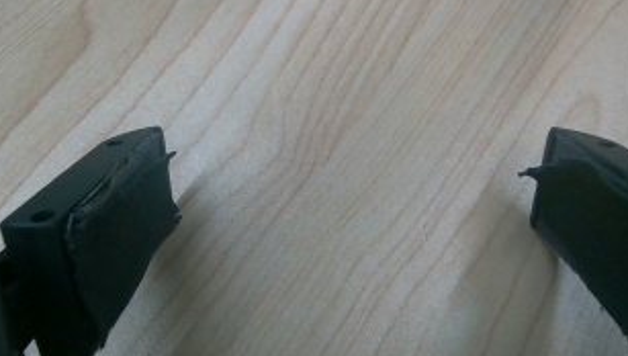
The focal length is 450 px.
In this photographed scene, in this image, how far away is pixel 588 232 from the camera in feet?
0.247

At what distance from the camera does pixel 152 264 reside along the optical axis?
0.098 meters

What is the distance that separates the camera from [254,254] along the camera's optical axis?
0.322 feet

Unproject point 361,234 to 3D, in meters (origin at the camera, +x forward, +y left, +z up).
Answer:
(0.100, -0.011, -0.012)

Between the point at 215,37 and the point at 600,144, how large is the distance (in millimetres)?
95

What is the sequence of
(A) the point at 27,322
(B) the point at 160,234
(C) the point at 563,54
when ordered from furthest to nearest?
1. (C) the point at 563,54
2. (B) the point at 160,234
3. (A) the point at 27,322

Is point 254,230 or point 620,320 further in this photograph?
point 254,230

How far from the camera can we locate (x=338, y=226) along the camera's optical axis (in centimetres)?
10.0

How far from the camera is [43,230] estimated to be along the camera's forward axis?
2.35 inches

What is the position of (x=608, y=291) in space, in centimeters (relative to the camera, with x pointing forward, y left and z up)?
(7.2, -4.8, -1.8)

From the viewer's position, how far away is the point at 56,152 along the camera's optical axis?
10.8 cm

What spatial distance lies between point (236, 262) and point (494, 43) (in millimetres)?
89

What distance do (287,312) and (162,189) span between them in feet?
0.117

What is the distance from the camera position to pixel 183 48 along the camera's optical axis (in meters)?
0.119

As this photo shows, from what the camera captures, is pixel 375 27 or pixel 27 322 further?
pixel 375 27

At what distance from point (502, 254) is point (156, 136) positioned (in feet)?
0.254

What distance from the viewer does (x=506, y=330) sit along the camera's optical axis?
92mm

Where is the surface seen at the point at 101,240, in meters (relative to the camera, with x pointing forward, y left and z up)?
(0.068, 0.032, -0.009)

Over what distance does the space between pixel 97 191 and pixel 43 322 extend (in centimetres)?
2.0

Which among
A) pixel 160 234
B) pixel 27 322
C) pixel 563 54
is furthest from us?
pixel 563 54

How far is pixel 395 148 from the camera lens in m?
0.108

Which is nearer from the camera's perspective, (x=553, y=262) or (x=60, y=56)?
(x=553, y=262)

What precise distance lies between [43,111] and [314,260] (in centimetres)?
7.8
